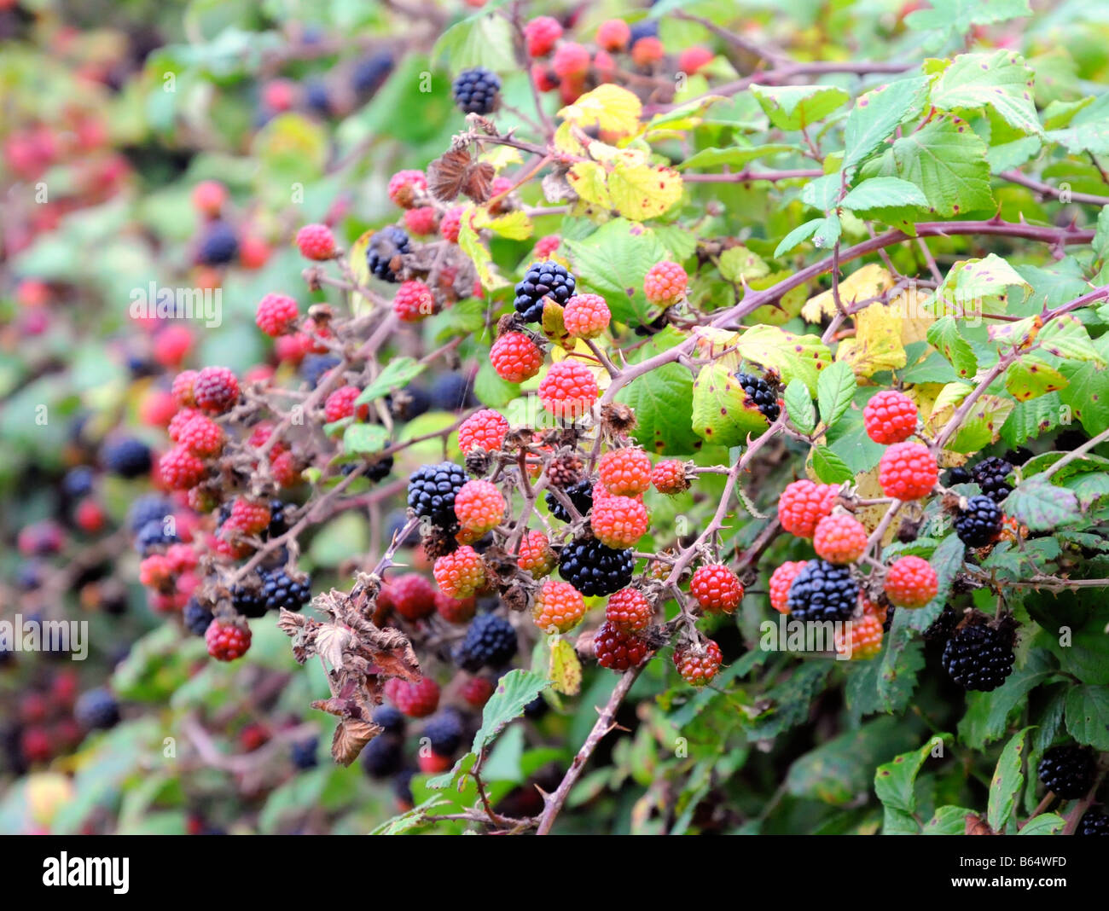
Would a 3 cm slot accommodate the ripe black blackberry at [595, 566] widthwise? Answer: Yes.
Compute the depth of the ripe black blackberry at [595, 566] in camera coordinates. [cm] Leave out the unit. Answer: 34.9
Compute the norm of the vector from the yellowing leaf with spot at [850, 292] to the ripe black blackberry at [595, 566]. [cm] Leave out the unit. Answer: 11.3
